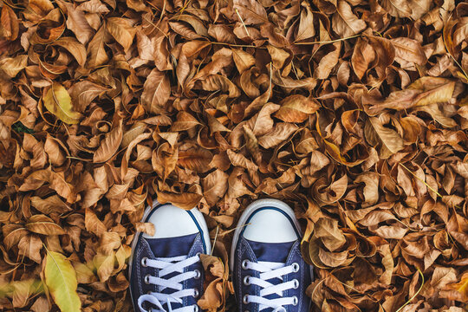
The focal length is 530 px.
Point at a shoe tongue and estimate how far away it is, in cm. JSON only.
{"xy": [172, 245], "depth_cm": 75.4}
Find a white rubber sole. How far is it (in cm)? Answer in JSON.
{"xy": [198, 221], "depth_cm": 75.2}
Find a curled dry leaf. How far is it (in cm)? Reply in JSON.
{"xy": [109, 144], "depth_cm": 69.6}
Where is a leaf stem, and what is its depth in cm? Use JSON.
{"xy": [328, 41], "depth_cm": 70.8}
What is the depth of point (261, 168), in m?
0.720
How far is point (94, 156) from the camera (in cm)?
69.6
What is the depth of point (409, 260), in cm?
72.7
